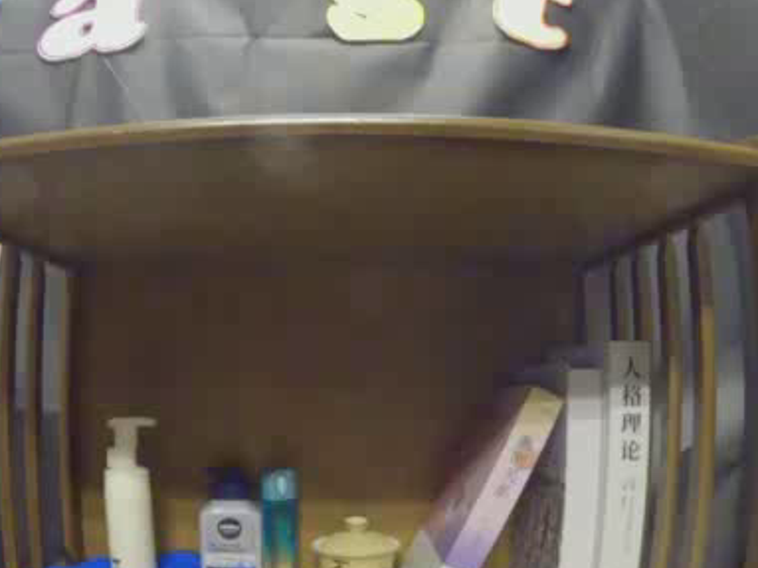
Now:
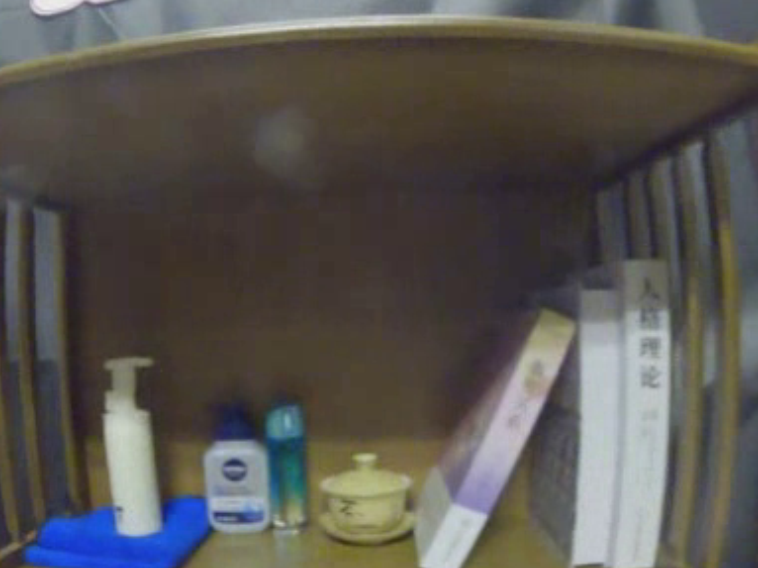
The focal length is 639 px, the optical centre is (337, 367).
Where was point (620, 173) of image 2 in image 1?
[609, 257]
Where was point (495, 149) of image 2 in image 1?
[495, 232]
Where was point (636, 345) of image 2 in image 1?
[618, 420]
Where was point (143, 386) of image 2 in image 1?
[144, 445]
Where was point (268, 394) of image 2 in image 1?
[264, 458]
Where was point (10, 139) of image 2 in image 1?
[33, 201]
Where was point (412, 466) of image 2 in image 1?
[401, 529]
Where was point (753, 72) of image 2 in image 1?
[740, 169]
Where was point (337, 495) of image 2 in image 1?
[328, 555]
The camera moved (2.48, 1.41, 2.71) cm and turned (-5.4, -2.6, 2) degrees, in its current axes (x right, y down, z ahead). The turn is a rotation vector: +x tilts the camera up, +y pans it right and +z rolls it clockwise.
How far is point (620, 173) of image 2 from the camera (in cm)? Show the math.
Same point in image 1: (609, 257)
Lens distortion: too large to triangulate
Depth ≈ 49.2 cm
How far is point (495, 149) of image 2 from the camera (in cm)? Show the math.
Same point in image 1: (495, 232)
Lens distortion: too large to triangulate
Depth ≈ 44.5 cm
